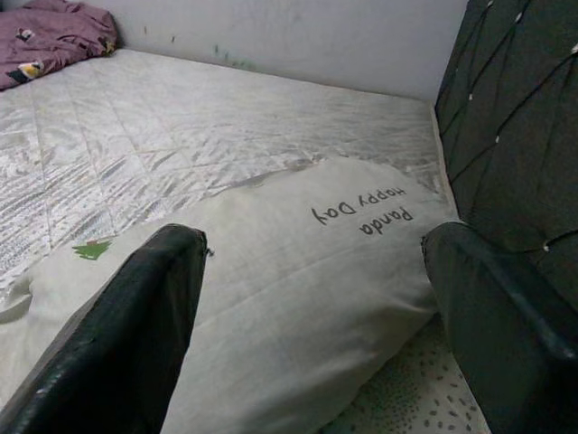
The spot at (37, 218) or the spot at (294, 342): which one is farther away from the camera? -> The spot at (37, 218) is farther.
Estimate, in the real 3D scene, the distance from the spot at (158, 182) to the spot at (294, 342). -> Somewhere around 54 centimetres.
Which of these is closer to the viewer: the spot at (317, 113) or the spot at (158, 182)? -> The spot at (158, 182) is closer.
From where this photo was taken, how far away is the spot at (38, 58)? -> The depth is 120 centimetres.
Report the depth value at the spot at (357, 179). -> Somewhere near 54 centimetres.
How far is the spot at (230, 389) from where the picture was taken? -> Around 30 centimetres.
